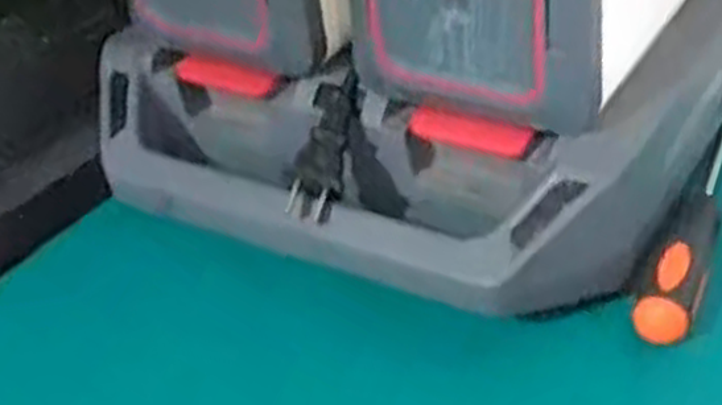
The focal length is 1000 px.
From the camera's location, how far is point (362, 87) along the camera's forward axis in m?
0.455

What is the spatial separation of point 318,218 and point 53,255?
0.468ft

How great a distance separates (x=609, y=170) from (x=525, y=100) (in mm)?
43

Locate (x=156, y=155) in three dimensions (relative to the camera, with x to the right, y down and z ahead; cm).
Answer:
(-10.0, -2.3, 50.4)

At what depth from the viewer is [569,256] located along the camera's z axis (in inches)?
15.79

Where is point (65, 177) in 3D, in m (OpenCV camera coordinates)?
(-0.177, -0.015, 0.622)

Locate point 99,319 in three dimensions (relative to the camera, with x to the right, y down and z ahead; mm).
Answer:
(-127, 58, 505)

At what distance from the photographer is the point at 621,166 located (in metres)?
0.395

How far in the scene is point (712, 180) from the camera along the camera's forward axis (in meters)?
0.481

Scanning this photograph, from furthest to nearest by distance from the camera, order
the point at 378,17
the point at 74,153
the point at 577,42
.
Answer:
the point at 74,153 > the point at 378,17 > the point at 577,42

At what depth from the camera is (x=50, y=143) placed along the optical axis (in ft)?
1.997

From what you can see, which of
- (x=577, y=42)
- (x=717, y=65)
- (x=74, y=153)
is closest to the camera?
(x=577, y=42)

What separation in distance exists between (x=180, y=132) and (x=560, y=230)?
0.212 meters

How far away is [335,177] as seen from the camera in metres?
0.434

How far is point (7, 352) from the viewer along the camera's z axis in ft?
1.588

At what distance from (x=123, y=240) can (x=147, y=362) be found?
63 mm

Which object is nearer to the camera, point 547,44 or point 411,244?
point 547,44

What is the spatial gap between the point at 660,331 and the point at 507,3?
0.480 feet

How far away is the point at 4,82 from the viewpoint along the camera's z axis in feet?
1.892

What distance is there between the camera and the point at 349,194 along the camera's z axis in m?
0.467

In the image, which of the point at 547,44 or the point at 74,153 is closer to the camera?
the point at 547,44

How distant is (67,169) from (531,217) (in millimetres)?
332
